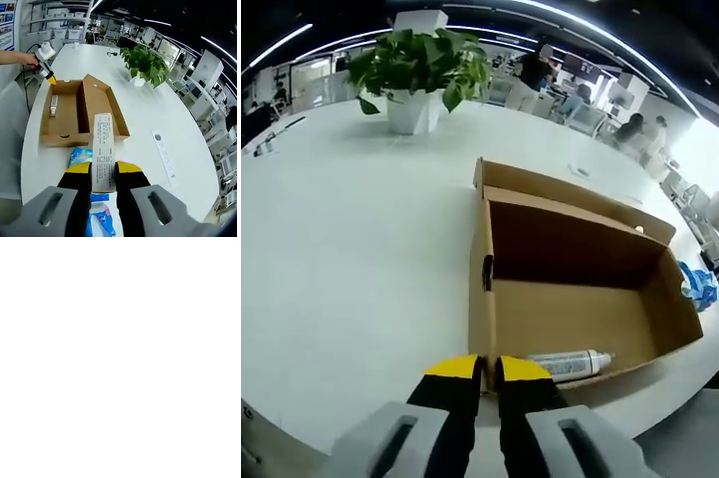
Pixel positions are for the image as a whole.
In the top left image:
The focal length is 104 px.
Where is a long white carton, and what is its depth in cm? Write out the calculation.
Location: (103, 151)
Endpoints: (92, 153), (114, 152)
Apparent span = √((114 - 92)² + (153 - 152)²) = 22 px
True span ≈ 2.6 cm
Distance = focal length · true span / apparent span = 104 · 2.6 / 22 = 12.3 cm
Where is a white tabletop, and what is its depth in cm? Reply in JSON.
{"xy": [142, 118], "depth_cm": 52.4}
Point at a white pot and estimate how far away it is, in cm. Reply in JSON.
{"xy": [138, 81], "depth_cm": 70.5}
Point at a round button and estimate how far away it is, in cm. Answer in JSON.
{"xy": [157, 137], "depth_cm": 46.1}
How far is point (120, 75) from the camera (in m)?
0.790
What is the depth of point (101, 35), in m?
4.110
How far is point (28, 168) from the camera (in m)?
0.255
